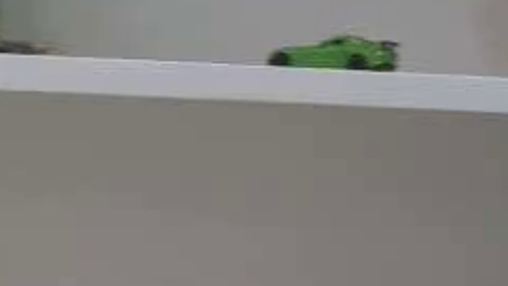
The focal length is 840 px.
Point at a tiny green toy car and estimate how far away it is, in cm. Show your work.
Location: (343, 51)
Opposite edges: (280, 49), (397, 55)
Size in pixels = sqrt((397 - 280)**2 + (55 - 49)**2) = 117 px
Real size ~ 7.3 cm
Distance = focal length * real size / size in pixels = 840 * 7.3 / 117 = 52.4 cm
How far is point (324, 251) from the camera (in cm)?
67.3
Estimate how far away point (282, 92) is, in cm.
42.2
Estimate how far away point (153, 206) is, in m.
0.663
